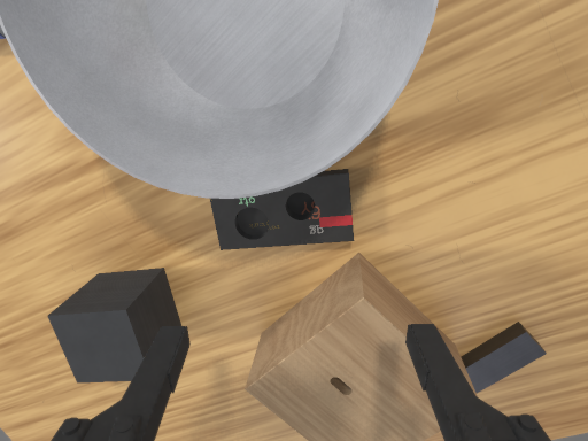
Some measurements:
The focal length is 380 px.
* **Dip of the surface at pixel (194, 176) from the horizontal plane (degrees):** 81°
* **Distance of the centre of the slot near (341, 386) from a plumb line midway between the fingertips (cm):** 6.9 cm
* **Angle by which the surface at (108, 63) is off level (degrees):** 58°
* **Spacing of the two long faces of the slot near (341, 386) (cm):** 0.6 cm
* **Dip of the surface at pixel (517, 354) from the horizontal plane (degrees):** 0°
